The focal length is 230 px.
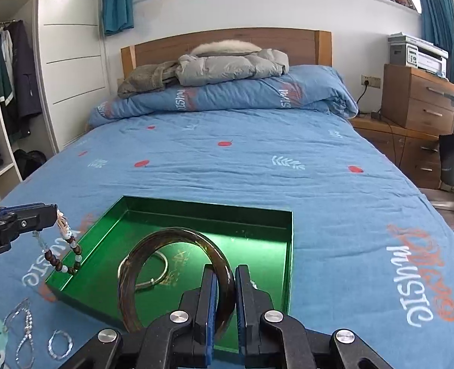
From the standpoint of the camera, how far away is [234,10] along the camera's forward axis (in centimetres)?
134.9

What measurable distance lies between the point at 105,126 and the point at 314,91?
1.176 metres

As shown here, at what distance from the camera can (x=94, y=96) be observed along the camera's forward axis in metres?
1.577

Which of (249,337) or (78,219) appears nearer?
(249,337)

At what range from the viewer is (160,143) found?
2.502 feet

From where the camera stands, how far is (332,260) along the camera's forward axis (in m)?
0.284

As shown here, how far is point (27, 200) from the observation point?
511 millimetres

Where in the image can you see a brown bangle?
(159, 251)

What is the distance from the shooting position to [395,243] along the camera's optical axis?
0.962 feet

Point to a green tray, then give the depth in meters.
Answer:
(281, 247), 0.314 meters

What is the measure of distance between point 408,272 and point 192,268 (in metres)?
0.308

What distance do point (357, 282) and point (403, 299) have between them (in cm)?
7.1

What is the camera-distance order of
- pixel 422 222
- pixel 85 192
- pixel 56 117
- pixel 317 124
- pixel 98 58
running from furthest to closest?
pixel 98 58 → pixel 56 117 → pixel 317 124 → pixel 85 192 → pixel 422 222

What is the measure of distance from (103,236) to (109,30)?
71.80 inches

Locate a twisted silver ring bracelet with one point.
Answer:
[144, 269]

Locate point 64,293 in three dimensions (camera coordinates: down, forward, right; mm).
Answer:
(124, 208, -198)

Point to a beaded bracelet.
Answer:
(69, 251)

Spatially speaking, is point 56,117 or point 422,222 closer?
point 422,222

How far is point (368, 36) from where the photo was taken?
1.249 meters

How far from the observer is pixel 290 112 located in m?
1.103

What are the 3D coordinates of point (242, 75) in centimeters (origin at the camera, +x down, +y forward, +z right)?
(-57.3, 112.8, 8.1)

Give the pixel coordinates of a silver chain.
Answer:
(28,338)
